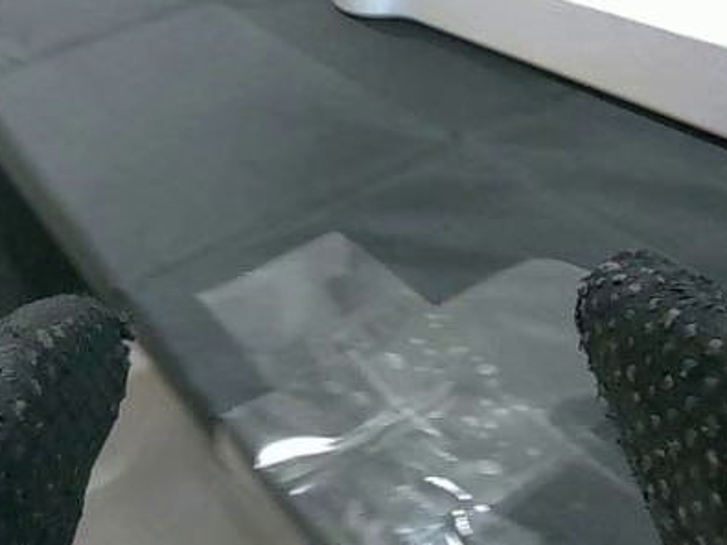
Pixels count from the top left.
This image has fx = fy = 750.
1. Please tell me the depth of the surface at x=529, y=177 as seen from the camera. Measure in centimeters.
25.2 centimeters
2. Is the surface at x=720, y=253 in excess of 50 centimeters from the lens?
no
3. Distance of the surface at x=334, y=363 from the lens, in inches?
7.2 inches
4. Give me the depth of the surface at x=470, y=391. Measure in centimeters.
17.7 centimeters
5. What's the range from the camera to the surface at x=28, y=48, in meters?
0.344 meters
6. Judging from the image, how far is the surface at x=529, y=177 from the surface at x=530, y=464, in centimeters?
11.7 centimeters
